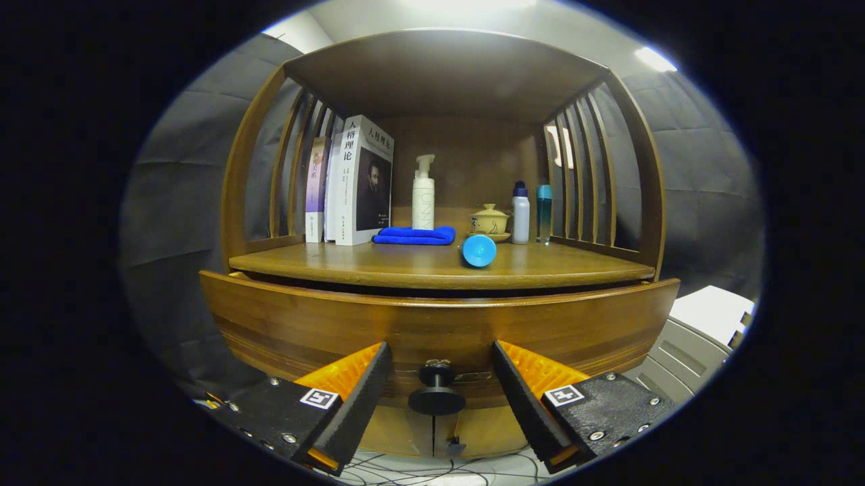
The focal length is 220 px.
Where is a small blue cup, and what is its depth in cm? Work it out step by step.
Location: (478, 247)
Opposite edges: (462, 251), (496, 251)
Apparent size = 496 - 462 = 34 px
Real size ≈ 3.4 cm
Depth = focal length · real size / apparent size = 220 · 3.4 / 34 = 22.0 cm
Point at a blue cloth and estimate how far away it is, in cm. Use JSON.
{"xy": [392, 235], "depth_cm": 38.8}
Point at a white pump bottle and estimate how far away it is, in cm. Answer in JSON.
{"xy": [424, 184], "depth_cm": 41.5}
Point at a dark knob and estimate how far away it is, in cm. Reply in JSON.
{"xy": [434, 400], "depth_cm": 10.8}
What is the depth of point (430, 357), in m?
0.15
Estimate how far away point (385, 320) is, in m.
0.15
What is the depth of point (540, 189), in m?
0.42
